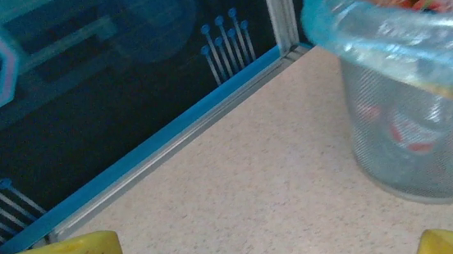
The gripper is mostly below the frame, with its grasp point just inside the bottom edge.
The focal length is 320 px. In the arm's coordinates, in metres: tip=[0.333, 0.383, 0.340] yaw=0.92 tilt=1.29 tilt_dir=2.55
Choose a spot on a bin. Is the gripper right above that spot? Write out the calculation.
Bin: at (435, 151)
Where the gripper would land: below the image
Gap right in the image ≈ 0.144 m
Gap up in the image ≈ 0.192 m
Image right, in the arm's axes = (cos(yaw), sin(yaw)) = (cos(0.92), sin(0.92)) = (0.606, 0.796)
Image up, in the arm's axes = (-sin(yaw), cos(yaw)) = (-0.796, 0.606)
Move = gap right · image right + gap up · image up = 0.144 · (0.606, 0.796) + 0.192 · (-0.796, 0.606) = (-0.066, 0.231) m
Goal = tip + move = (0.333, 0.383) + (-0.066, 0.231) = (0.267, 0.614) m
Length of the move = √((-0.066)² + 0.231²) = 0.240 m
Lined up (within 0.02 m)? 0.240 ≥ 0.02, so no
